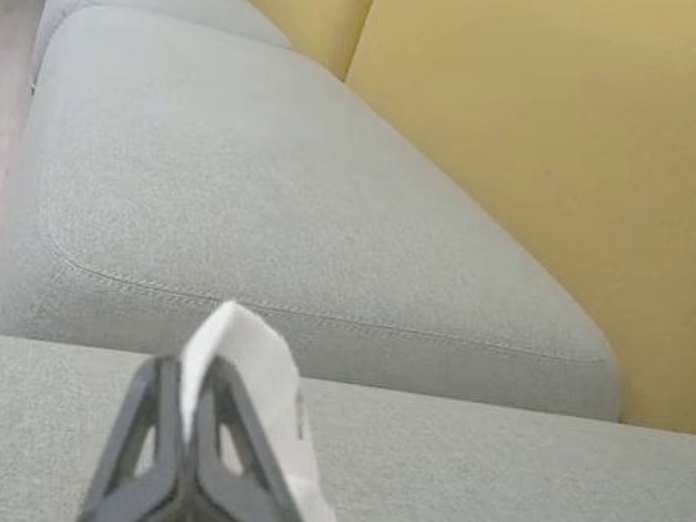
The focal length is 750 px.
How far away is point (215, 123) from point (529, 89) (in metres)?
0.430

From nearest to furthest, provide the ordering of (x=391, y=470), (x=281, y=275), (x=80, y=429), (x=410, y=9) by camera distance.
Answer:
1. (x=80, y=429)
2. (x=391, y=470)
3. (x=281, y=275)
4. (x=410, y=9)

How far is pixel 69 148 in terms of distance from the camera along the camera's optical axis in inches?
27.72

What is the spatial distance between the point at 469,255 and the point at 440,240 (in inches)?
1.22

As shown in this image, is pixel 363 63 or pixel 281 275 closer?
pixel 281 275

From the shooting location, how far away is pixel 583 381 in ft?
2.356

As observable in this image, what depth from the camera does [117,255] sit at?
55.8 centimetres

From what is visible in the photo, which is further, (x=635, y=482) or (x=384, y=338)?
(x=384, y=338)

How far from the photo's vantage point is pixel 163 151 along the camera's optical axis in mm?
733

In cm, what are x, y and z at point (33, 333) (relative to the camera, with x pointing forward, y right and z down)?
(52.9, -23.4, 5.4)

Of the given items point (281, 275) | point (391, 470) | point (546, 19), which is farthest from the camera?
point (546, 19)

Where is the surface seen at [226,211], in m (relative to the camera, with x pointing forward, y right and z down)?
(0.657, -0.106, -0.044)

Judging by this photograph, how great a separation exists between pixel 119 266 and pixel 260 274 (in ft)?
0.371

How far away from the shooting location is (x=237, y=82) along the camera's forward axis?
41.87 inches

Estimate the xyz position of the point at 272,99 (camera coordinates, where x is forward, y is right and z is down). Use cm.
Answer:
(104.2, -10.4, -22.0)

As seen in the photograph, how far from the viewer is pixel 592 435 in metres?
0.489

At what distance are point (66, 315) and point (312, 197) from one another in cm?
29.0

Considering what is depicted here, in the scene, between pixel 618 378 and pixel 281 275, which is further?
pixel 618 378

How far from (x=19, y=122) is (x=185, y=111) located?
1.067 meters

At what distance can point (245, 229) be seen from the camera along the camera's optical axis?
0.639 meters

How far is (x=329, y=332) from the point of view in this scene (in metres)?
0.600

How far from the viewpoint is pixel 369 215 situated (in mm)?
749

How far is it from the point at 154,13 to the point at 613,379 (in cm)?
112.1
